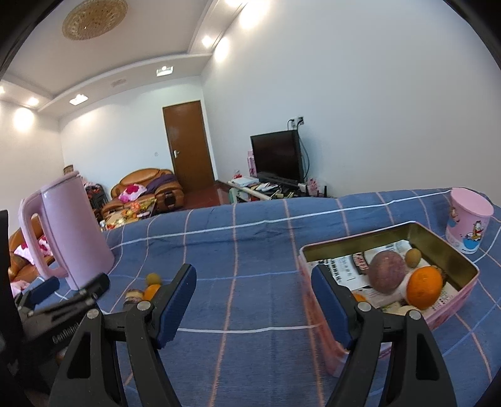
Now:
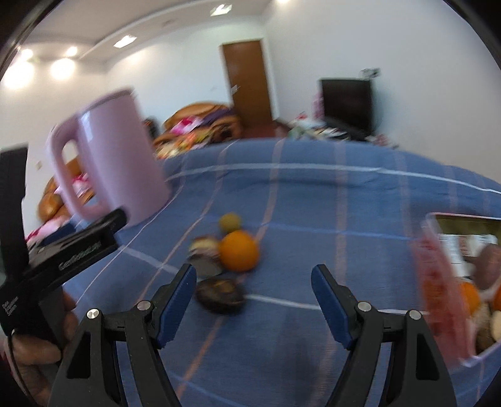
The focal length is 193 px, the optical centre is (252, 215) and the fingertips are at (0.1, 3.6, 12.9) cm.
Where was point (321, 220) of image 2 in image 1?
[221, 271]
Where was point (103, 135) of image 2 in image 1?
[59, 210]
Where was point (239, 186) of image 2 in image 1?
[161, 251]
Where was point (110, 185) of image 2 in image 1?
[67, 252]
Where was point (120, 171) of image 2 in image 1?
[75, 241]
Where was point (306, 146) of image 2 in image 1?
[210, 213]
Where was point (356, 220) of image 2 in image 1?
[248, 265]
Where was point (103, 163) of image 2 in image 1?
[61, 234]
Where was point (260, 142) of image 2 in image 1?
[178, 214]
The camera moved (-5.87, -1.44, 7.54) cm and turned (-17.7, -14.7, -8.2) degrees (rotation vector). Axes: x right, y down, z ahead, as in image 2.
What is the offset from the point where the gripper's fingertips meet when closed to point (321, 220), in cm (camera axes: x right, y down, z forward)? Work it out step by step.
In image 1: (221, 271)
Lens distortion: too large to triangulate
Depth ≈ 21.1 cm
Right of the camera ≈ 7.9 cm
Down from the camera ≈ 0.6 cm
Offset = (right, down, depth) - fingertips = (7.9, 0.6, 21.1) - (0.1, 3.6, 12.9) = (7.8, -3.0, 8.2) cm
Between the fingers? no
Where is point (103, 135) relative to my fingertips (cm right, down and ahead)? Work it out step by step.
In image 1: (59, 210)
Lens distortion: too large to triangulate
Depth ≈ 19.0 cm
Right of the camera ≈ -20.8 cm
Down from the camera ≈ -11.3 cm
Offset = (right, down, depth) - fingertips = (-20.8, -11.3, 19.0) - (0.1, 3.6, 12.9) = (-20.9, -14.9, 6.1) cm
Between the fingers? no
